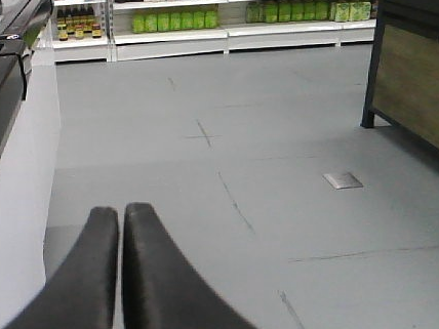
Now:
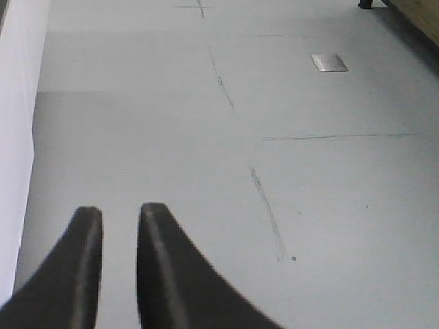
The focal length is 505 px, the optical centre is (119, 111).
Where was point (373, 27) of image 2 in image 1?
[380, 143]
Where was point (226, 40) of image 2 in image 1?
[235, 165]
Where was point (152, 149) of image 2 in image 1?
hidden
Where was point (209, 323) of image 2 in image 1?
on the gripper
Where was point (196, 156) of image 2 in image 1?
[219, 282]
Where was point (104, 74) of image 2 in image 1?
[115, 205]
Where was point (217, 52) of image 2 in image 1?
[228, 177]
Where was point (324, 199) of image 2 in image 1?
[365, 320]
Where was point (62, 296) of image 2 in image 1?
on the gripper
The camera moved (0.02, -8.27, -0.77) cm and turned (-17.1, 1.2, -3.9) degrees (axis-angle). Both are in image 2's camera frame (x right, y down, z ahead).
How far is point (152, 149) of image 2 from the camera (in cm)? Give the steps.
Match in image 1: hidden, so can't triangulate
Depth: about 162.1 cm
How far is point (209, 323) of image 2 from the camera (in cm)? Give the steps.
Match in image 1: it moves with the camera, so can't triangulate
Depth: about 7.0 cm
